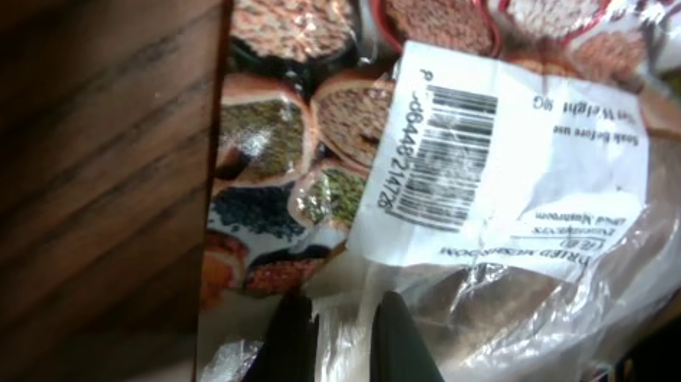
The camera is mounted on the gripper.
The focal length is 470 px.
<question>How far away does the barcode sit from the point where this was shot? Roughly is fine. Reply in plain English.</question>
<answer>Looks like 9 cm.</answer>
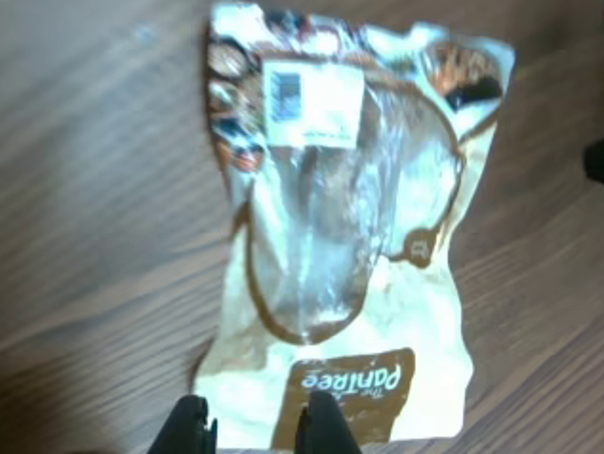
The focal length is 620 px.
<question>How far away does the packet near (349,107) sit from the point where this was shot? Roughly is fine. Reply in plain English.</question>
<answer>Looks like 30 cm.</answer>
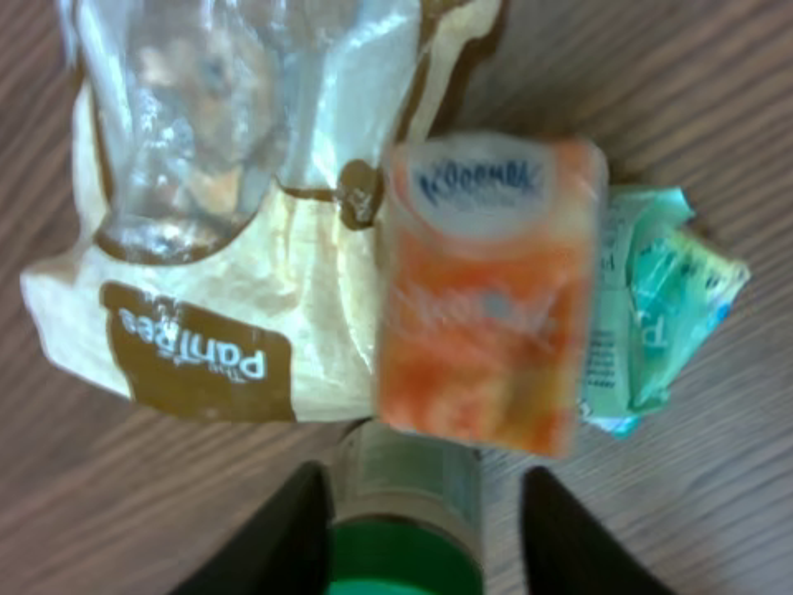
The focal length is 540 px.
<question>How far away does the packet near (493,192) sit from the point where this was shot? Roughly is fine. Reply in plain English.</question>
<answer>Looks like 13 cm.</answer>
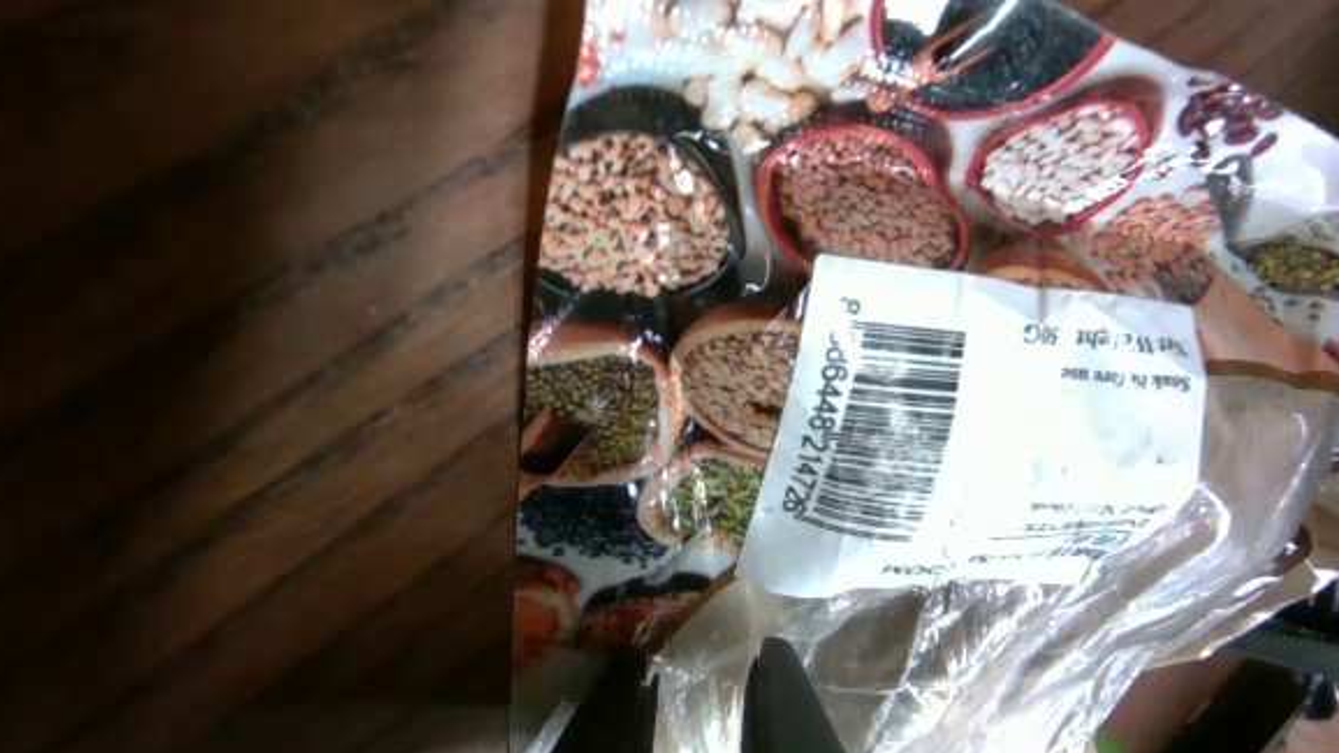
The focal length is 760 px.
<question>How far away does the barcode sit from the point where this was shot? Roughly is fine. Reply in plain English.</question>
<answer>Looks like 9 cm.</answer>
